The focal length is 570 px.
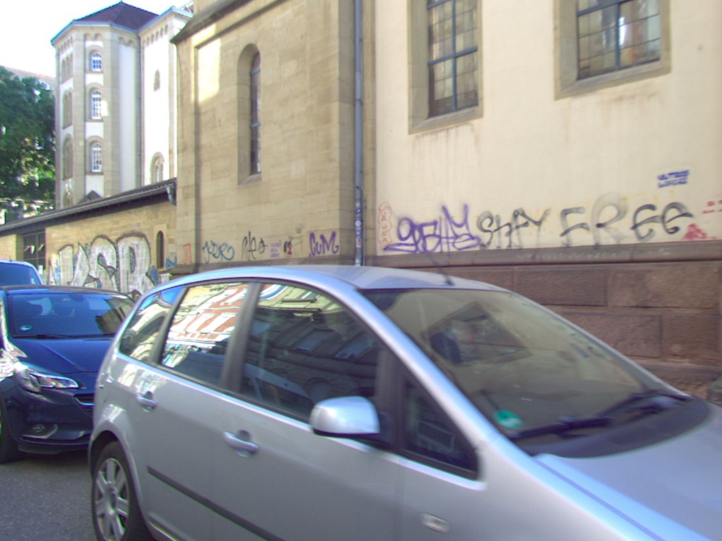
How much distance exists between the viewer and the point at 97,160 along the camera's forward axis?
32.1 meters

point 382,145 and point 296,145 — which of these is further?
point 296,145

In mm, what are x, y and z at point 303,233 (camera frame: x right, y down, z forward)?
(-922, -590, 9579)

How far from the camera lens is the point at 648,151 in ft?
19.0

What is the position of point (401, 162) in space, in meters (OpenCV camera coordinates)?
(0.61, -1.56, 8.49)

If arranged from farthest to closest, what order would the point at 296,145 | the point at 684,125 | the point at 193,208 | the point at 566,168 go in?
1. the point at 193,208
2. the point at 296,145
3. the point at 566,168
4. the point at 684,125

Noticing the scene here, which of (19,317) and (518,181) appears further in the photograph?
(518,181)

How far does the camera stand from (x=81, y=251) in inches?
712

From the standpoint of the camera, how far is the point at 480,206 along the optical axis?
293 inches

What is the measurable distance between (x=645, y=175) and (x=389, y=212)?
3.86 m

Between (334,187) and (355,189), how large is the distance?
0.33 metres

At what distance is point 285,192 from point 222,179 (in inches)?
81.5

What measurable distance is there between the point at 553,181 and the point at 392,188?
269 cm

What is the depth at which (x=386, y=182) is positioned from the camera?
8698mm

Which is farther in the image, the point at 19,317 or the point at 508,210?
the point at 508,210

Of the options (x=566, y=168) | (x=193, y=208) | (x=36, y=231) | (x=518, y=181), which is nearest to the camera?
(x=566, y=168)

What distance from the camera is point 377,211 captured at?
349 inches

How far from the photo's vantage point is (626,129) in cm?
597

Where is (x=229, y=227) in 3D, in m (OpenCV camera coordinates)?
(-2.46, -0.80, 11.23)

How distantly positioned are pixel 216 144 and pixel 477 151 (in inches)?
244

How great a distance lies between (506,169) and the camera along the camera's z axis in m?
7.12

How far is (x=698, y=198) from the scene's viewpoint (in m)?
5.44

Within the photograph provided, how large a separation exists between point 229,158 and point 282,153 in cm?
167
